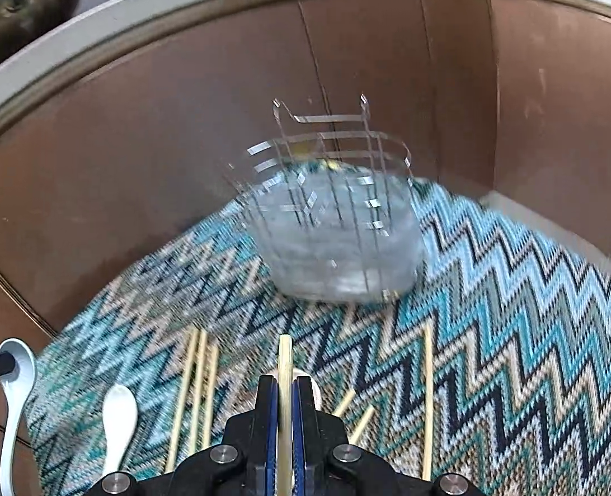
Give the depth of the spot at pixel (432, 78) relative to the camera.
=> 25.4 inches
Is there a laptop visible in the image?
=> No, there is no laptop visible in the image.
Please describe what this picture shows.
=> The picture shows a black gripper grasping a thin wooden stick above a zigzag-patterned cloth, on which lie further sticks, a spoon and a wire holder with a translucent container.
Check which of the bamboo chopstick located at (285, 364) and the spot at pixel (37, 400) is farther from the camera.
=> the spot at pixel (37, 400)
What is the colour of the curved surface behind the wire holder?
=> The curved surface is brown.
